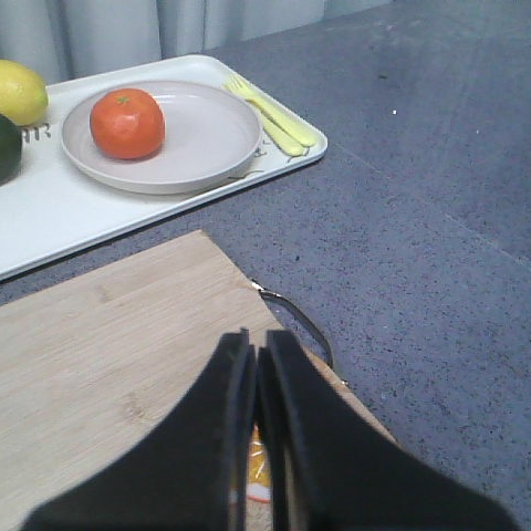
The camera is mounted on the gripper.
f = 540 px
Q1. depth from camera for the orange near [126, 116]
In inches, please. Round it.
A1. 20 in from the camera.

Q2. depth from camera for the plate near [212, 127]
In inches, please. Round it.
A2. 24 in from the camera.

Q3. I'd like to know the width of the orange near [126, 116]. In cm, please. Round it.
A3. Maybe 7 cm.

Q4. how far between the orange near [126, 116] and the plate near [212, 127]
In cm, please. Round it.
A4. The distance is about 12 cm.

